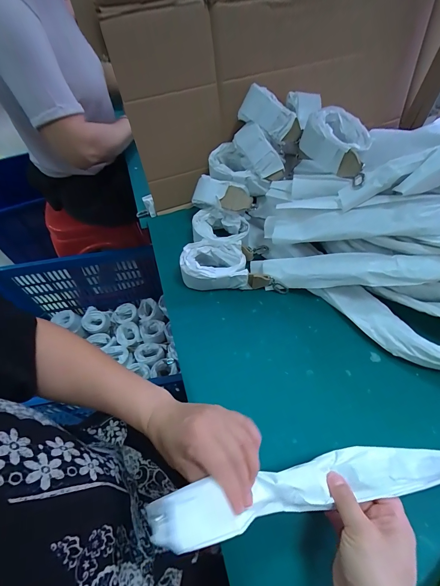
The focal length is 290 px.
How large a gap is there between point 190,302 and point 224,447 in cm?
26.5

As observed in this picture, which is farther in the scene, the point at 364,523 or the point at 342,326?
the point at 342,326

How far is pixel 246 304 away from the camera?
0.473m

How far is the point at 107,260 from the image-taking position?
99.9 centimetres

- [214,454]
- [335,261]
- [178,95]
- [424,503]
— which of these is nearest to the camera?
[214,454]

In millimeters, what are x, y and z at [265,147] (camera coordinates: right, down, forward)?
(75, -242, 478)

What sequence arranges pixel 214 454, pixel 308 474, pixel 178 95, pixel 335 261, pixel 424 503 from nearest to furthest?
pixel 214 454 < pixel 308 474 < pixel 424 503 < pixel 335 261 < pixel 178 95

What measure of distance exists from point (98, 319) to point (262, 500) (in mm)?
1040

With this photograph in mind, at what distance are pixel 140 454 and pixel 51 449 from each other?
0.258 metres

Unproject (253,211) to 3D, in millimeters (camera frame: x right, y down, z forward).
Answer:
(61, -150, 527)

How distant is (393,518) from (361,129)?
1.621 feet

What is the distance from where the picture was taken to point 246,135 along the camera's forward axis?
0.508 metres

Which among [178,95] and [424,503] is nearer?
[424,503]

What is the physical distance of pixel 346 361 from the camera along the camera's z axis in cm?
41.5

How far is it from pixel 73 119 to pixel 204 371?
1.836 feet

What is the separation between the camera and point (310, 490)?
11.11 inches

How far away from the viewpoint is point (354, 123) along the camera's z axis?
0.448 m

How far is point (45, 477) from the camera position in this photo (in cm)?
20.2

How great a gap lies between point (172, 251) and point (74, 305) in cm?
83.5

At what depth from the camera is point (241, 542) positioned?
304 mm

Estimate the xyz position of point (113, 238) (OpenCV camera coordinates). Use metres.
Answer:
(-0.387, -0.199, 1.044)

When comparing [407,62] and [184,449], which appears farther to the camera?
[407,62]

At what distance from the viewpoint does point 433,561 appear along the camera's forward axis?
11.48 inches
